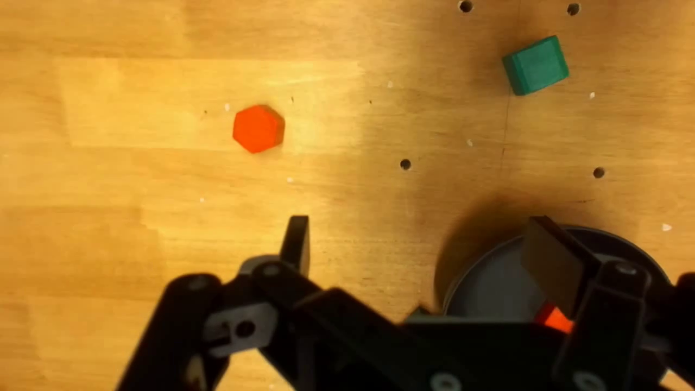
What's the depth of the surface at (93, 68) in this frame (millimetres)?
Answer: 351mm
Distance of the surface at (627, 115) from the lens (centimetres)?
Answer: 32.0cm
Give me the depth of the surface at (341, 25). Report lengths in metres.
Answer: 0.324m
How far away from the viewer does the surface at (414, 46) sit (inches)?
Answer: 12.7in
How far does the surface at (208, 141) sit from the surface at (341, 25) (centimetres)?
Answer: 15.3cm
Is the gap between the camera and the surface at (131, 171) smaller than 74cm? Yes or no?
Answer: yes
